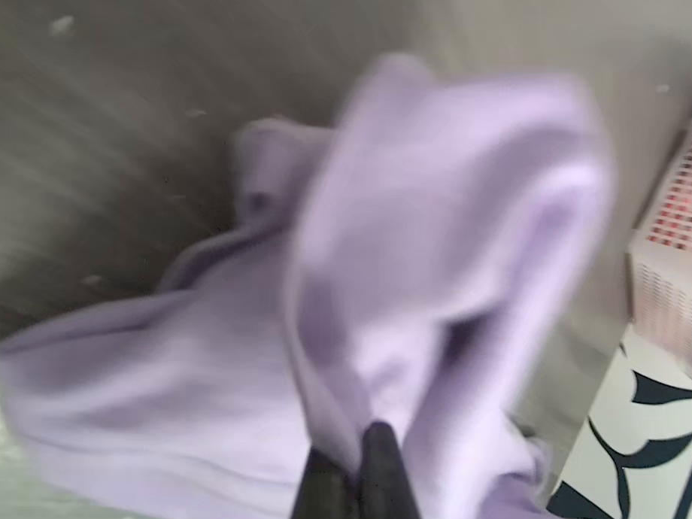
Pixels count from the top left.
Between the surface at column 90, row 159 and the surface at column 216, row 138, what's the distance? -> 3.3 centimetres
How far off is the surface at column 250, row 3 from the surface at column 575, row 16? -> 21.8 centimetres
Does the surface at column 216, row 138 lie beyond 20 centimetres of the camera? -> no
